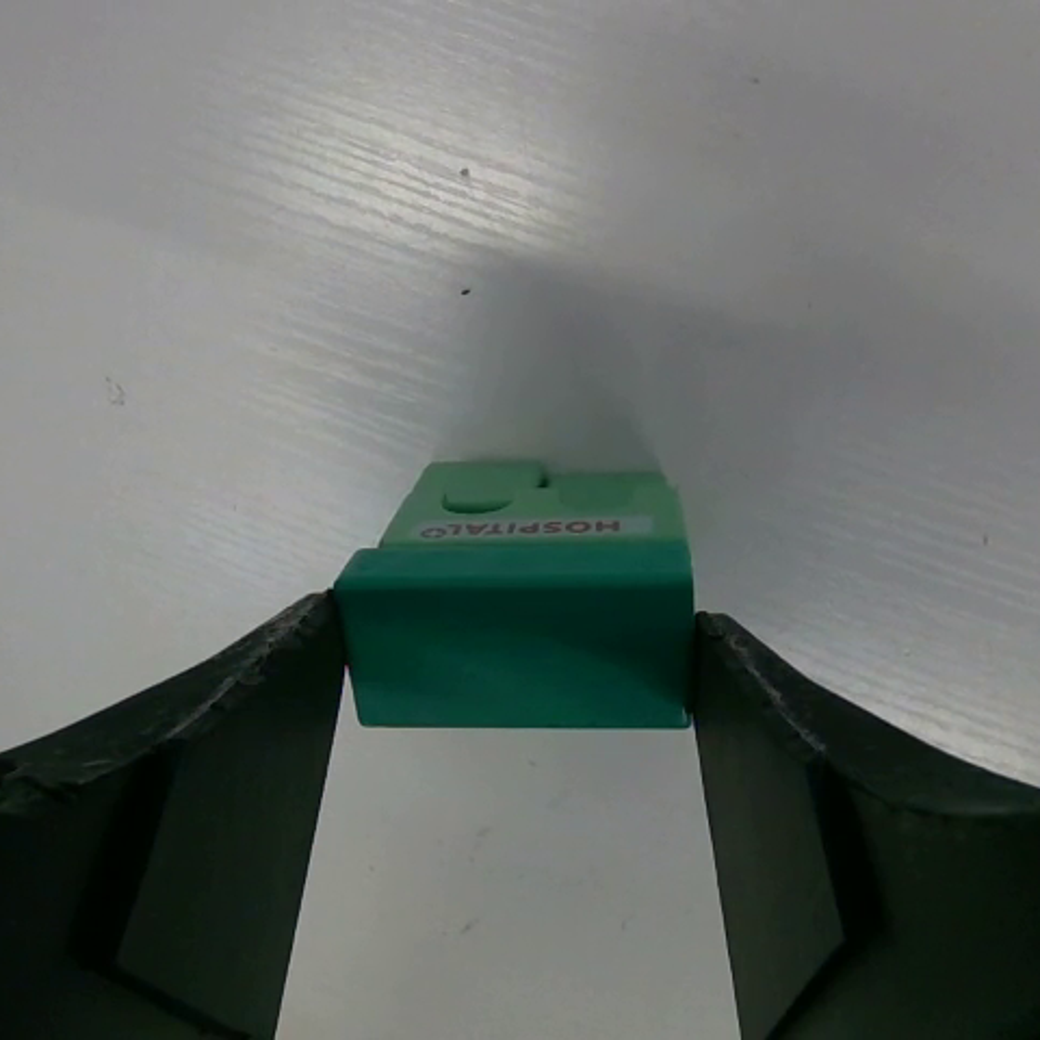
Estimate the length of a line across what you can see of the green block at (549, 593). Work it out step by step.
Real span: about 5.9 cm
Endpoints: (334, 593), (692, 593)
Span in the image = 692 - 334 = 358 px
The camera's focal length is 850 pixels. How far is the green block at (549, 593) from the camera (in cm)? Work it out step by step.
Depth = focal length * real span / span in the image = 850 * 5.9 / 358 = 14.0 cm
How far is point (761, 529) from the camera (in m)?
0.218
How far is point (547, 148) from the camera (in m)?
0.187
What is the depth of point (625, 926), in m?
0.271
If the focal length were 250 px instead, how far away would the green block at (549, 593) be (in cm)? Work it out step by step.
Depth = focal length * real span / span in the image = 250 * 5.9 / 358 = 4.1 cm
